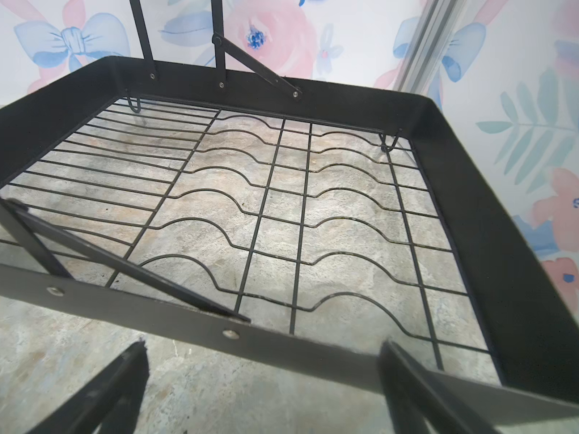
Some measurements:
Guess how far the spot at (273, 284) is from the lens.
About 19.5 cm.
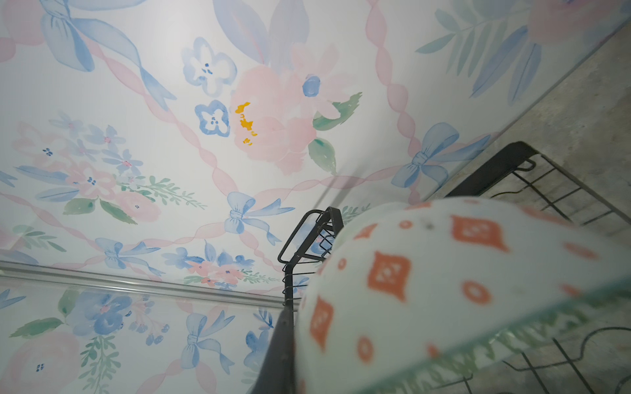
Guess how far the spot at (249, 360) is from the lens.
About 71.7 cm.
